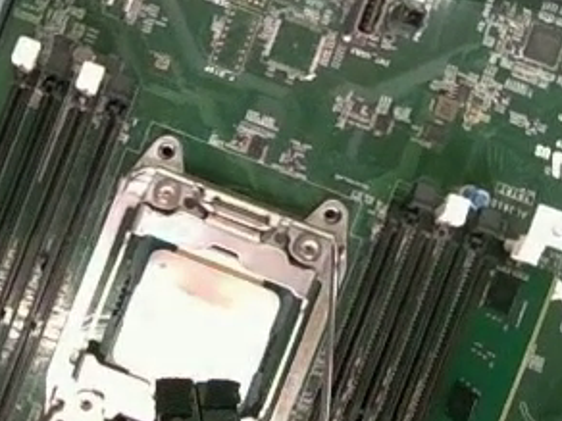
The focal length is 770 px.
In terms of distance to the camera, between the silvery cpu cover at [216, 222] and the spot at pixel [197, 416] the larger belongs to the silvery cpu cover at [216, 222].
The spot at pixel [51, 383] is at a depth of 0.238 m.
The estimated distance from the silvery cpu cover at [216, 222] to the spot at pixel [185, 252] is 0.013 m.
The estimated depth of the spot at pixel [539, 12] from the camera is 0.253 m.
